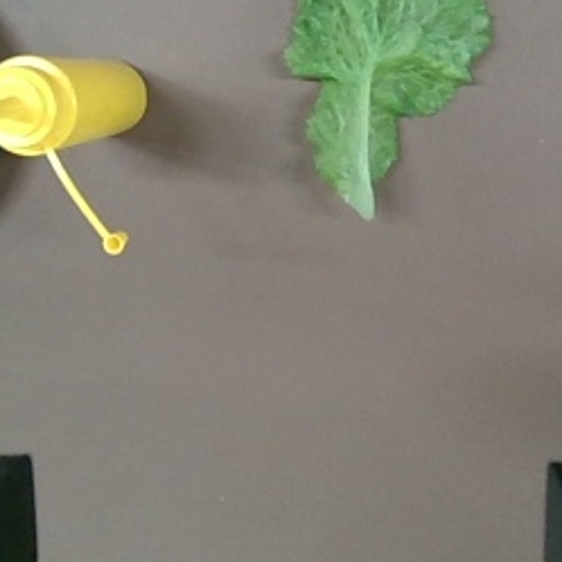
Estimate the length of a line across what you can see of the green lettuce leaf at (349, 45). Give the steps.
Physical size ≈ 10.8 cm
Edges: (298, 8), (439, 110)
Apparent size = √((439 − 298)² + (110 − 8)²) = 174 px
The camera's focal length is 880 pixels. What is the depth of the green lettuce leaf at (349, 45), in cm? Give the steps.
Distance = focal length × physical size ÷ apparent size = 880 × 10.8 ÷ 174 = 54.6 cm
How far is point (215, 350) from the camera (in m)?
0.573
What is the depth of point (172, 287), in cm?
56.9
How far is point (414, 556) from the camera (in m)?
0.587
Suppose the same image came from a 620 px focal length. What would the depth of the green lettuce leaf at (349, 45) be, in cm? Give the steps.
Distance = focal length × physical size ÷ apparent size = 620 × 10.8 ÷ 174 = 38.5 cm
